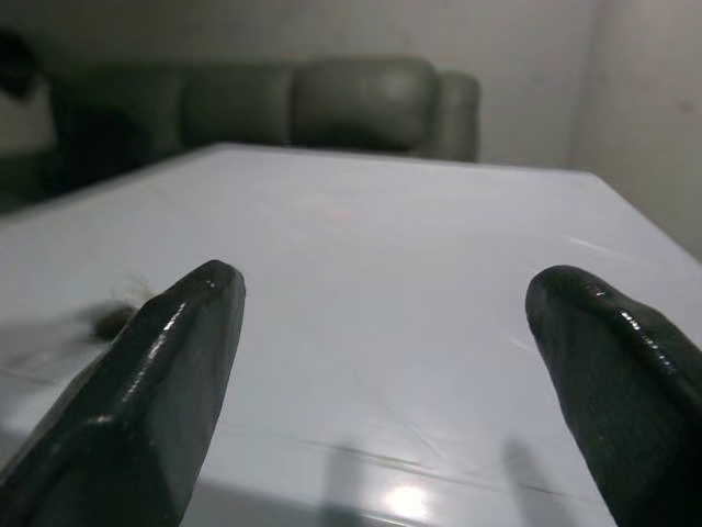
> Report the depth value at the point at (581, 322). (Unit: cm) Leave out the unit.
8.0
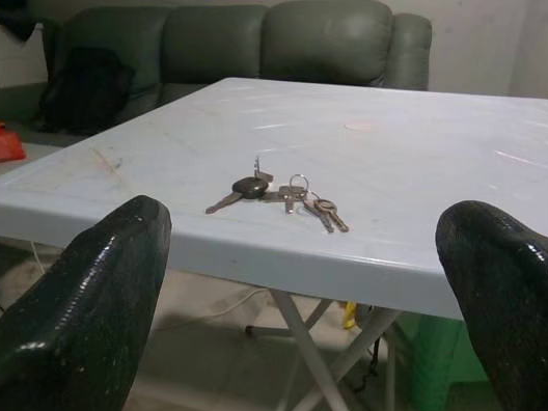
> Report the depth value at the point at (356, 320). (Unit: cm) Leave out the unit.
126.5
